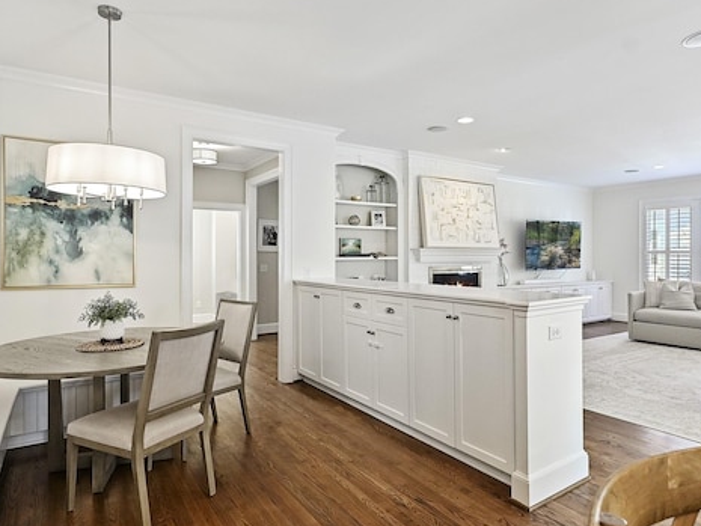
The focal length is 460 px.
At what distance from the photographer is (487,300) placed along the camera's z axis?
250 centimetres

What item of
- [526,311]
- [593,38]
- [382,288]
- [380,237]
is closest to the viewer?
[526,311]

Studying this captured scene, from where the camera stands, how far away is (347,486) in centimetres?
252

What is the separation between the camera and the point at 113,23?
266 centimetres

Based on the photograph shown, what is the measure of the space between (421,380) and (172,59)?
273 cm

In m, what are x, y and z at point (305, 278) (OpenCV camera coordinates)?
(-0.45, 0.15, 4.59)

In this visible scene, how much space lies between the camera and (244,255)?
7.09 m

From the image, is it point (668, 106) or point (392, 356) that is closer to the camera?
point (392, 356)

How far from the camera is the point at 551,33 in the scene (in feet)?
8.84

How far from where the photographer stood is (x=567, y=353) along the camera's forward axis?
2472mm

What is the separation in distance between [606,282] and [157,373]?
8635mm

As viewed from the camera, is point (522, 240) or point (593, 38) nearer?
point (593, 38)

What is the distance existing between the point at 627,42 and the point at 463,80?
3.56 feet

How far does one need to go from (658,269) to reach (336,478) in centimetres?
785

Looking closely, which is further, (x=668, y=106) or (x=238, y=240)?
(x=238, y=240)

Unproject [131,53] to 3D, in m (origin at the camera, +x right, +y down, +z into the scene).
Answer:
(-1.43, -1.37, 3.03)

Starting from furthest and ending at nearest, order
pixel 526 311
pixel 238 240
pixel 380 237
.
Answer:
1. pixel 238 240
2. pixel 380 237
3. pixel 526 311

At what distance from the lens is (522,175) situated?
24.8ft

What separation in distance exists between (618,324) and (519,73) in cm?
642

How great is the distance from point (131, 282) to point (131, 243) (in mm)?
311

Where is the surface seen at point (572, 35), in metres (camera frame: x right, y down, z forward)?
(1.33, -1.36, 2.71)

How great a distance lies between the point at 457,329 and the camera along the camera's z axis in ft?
8.90

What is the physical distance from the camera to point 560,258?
26.5 feet
